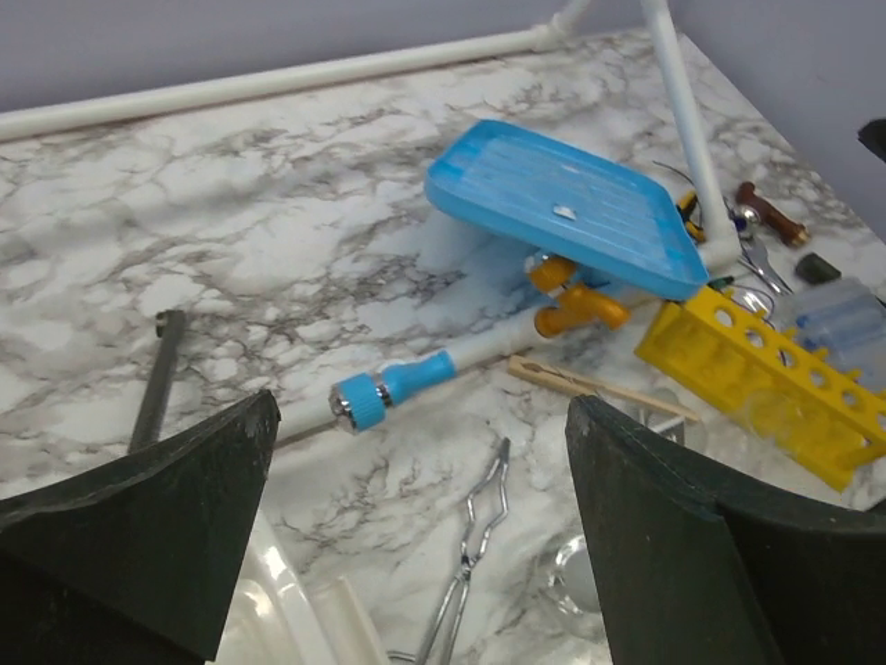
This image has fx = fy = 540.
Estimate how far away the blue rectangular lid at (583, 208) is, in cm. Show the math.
Real size ≈ 24.3 cm
Edges: (443, 155), (696, 252)
Size in pixels = √((696 − 443)² + (252 − 155)²) = 271 px
Depth = focal length × real size ÷ size in pixels = 540 × 24.3 ÷ 271 = 48.4 cm
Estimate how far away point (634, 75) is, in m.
0.789
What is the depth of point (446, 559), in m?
0.437
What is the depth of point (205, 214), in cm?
55.7
